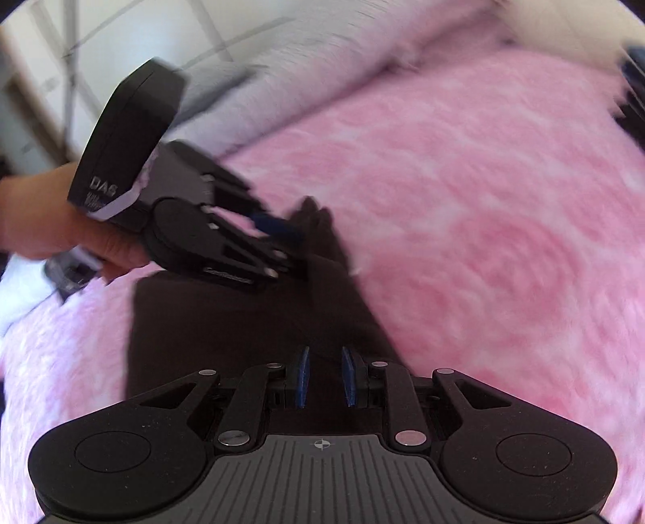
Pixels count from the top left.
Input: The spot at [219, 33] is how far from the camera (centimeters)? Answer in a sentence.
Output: It's roughly 121.4 cm from the lens.
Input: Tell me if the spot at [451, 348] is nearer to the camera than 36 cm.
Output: yes
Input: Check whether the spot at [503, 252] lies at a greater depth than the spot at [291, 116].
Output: no
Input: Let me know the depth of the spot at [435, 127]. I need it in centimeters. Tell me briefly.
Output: About 37.6 cm.
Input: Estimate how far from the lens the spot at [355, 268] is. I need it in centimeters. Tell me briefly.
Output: 27.3 cm, roughly.
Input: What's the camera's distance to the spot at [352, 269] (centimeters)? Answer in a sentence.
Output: I'd say 27.4 cm.
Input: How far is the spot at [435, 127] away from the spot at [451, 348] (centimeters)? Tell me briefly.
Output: Around 33.0 cm.
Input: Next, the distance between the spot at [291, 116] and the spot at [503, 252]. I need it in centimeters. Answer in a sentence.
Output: It's about 43.2 cm.
